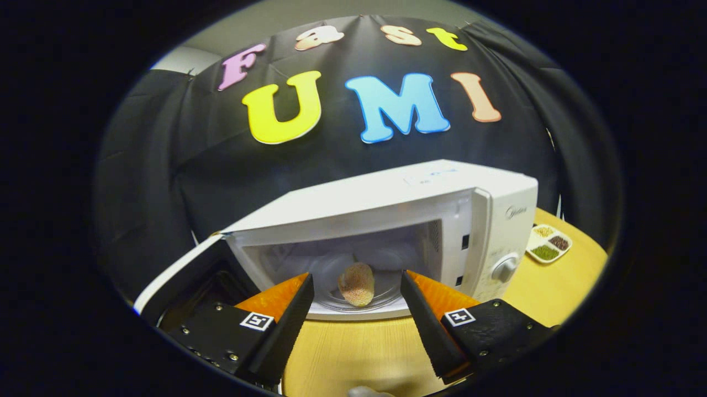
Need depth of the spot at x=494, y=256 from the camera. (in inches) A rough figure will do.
Close to 5 in.
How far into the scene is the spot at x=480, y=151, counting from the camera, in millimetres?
Looks like 529 mm.
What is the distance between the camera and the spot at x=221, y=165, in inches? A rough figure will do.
22 in from the camera.
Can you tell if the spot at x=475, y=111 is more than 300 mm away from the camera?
yes
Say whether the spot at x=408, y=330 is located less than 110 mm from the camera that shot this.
no
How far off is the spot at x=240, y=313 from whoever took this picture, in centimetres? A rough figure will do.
It's about 6 cm away.
